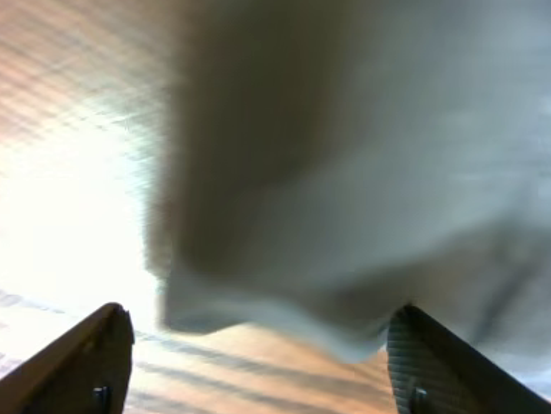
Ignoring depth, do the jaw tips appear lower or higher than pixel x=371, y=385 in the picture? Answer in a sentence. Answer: The jaw tips are higher in the picture.
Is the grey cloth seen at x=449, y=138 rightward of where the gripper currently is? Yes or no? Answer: Yes
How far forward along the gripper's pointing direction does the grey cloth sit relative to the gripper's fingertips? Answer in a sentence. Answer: The approach-axis offset between the TCP and the grey cloth is 0.7 inches.
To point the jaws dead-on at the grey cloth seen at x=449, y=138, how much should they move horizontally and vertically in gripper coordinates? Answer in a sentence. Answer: To line the gripper up with the grey cloth seen at x=449, y=138 in its own frame, it should move 1.5 inches right and 1.4 inches up.
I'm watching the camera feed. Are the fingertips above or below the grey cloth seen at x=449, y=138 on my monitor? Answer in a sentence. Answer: The fingertips appear below the grey cloth seen at x=449, y=138 in the image.
